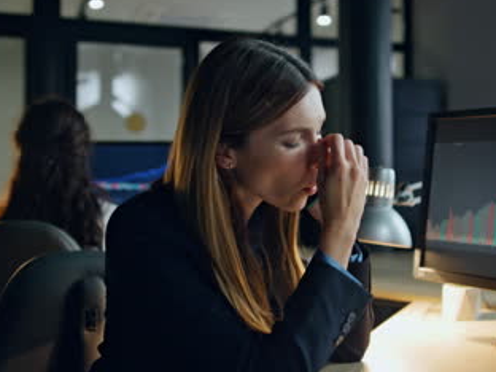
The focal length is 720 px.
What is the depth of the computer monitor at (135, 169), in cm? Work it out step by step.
Opposite edges: (92, 166), (166, 166)
Physical size ≈ 31.7 cm
Size in pixels = 166 - 92 = 74 px
Distance from the camera = focal length × physical size / size in pixels = 720 × 31.7 / 74 = 308.4 cm
